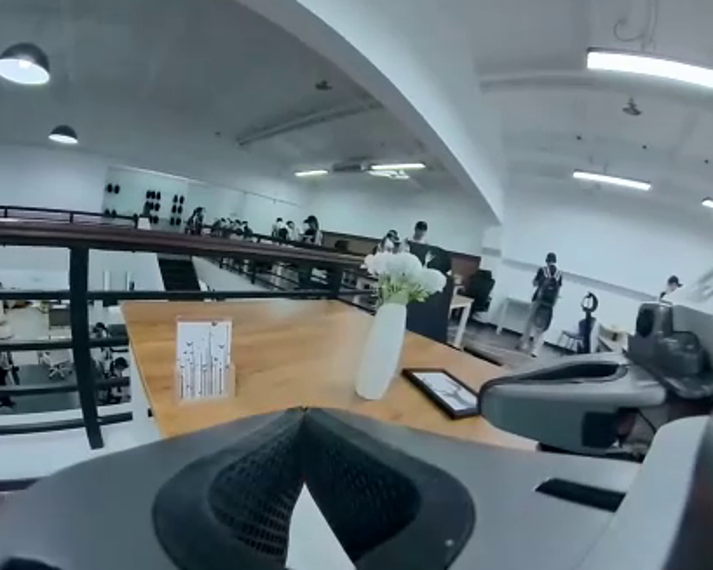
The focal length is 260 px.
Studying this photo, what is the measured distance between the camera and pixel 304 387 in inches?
20.20

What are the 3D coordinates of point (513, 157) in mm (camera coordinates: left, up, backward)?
(-3082, 2384, -4622)

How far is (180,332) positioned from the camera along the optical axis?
13.53 inches

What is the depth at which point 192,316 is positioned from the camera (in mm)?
688

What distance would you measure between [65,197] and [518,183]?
921.2 centimetres

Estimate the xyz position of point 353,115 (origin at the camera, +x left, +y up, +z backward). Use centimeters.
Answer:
(-3.7, 286.4, -408.1)

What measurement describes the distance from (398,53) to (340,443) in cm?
225.7

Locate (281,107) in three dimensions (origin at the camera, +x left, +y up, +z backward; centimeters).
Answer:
(117.0, 309.0, -391.5)

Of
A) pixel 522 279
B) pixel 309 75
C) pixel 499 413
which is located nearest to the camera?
pixel 499 413

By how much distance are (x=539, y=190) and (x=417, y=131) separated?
452.6cm

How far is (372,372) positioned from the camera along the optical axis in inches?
20.83

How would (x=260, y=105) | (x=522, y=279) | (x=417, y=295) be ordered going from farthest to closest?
1. (x=522, y=279)
2. (x=260, y=105)
3. (x=417, y=295)

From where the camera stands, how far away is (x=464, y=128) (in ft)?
9.00

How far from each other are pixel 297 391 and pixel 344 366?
0.19 meters

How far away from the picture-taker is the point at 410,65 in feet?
5.53

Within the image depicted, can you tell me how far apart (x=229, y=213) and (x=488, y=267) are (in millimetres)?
5768

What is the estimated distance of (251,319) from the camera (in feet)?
2.65

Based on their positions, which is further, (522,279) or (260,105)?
(522,279)

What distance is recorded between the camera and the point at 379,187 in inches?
239.85

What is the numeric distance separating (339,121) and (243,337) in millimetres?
4808

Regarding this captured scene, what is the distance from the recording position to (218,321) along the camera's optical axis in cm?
39.3

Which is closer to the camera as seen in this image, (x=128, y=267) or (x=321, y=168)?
(x=128, y=267)

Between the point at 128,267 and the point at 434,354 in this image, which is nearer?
the point at 434,354
